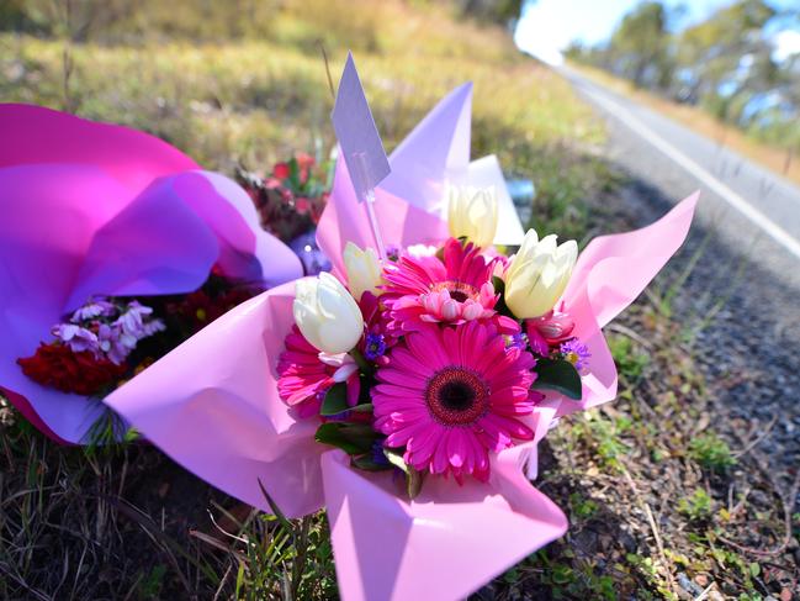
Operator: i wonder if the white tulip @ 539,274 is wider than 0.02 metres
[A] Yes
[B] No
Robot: [A] Yes
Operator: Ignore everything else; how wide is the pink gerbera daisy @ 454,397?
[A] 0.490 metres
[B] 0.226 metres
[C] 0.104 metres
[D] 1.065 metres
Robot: [C] 0.104 metres
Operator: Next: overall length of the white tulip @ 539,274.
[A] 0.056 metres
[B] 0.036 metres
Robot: [A] 0.056 metres
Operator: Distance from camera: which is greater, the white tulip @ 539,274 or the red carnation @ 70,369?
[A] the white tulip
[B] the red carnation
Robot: [B] the red carnation
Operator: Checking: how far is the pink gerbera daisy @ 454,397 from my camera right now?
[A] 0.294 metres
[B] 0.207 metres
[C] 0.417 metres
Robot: [C] 0.417 metres
